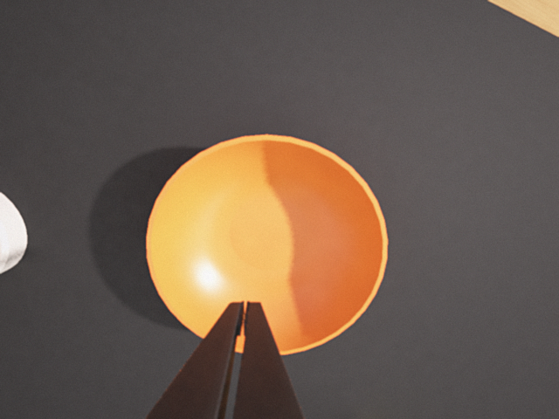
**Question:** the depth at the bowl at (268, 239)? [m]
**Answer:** I'd estimate 0.246 meters.

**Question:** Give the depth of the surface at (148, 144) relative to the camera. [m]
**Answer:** The camera is 0.226 meters from the surface at (148, 144).

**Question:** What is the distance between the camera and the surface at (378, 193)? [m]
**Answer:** Roughly 0.239 meters from the viewpoint.

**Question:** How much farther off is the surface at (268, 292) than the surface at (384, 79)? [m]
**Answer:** 0.041 meters behind.

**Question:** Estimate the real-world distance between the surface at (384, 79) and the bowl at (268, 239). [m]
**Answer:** Approximately 0.157 meters.

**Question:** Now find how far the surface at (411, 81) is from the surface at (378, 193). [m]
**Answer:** 0.089 meters or so.

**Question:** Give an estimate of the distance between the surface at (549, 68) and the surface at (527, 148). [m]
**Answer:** Around 0.060 meters, point to point.

